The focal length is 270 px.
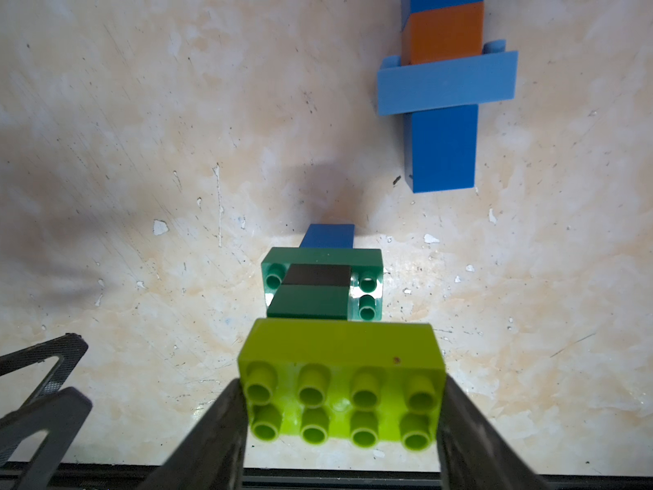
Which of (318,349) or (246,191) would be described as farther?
(246,191)

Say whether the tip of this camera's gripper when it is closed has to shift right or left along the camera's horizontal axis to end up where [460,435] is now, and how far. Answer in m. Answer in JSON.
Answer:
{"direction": "right", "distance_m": 0.031}

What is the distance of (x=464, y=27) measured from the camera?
4.61 inches

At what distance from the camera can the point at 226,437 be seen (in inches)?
3.05

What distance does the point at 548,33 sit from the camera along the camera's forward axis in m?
0.138

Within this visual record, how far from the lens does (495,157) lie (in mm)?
163

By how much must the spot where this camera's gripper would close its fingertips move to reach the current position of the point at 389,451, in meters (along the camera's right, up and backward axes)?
(0.057, -0.139, -0.174)

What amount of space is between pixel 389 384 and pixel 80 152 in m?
0.245

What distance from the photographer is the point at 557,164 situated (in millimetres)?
159

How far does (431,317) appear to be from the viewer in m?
0.210

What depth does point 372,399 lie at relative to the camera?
3.31 inches

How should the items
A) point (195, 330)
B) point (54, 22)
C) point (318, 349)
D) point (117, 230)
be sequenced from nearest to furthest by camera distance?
point (318, 349) < point (54, 22) < point (117, 230) < point (195, 330)

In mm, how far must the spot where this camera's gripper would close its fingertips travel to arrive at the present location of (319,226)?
110

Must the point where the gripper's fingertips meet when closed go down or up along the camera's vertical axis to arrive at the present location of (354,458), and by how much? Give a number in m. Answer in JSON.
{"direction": "down", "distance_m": 0.152}

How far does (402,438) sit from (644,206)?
0.205 meters

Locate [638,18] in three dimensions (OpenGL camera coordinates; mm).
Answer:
(161, 108, -130)

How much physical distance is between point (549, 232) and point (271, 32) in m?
0.209

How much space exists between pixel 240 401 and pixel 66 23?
9.07 inches

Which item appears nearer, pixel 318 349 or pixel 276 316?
pixel 318 349

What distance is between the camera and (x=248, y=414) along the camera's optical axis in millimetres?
92

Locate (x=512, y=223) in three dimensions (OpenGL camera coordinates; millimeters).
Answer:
(123, 14, -176)

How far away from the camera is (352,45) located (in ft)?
0.500

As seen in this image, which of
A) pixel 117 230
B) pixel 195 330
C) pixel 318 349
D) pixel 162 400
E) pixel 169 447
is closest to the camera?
pixel 318 349

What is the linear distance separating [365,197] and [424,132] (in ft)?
0.189

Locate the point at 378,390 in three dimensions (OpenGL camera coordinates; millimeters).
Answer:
(16, -40, -82)

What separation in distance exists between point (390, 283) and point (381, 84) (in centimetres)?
12.6
